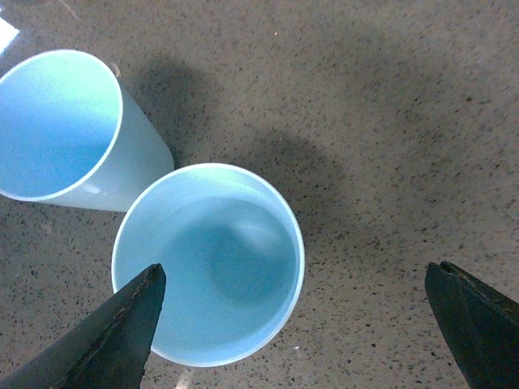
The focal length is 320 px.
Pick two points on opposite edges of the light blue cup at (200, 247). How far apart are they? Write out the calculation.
Actual size ≈ 8.0 cm
Edge pixels: (158, 181), (263, 345)
Apparent size = √((263 − 158)² + (345 − 181)²) = 195 px
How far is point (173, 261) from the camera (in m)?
0.168
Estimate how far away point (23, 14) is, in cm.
29.4
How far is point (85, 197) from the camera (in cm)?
15.2
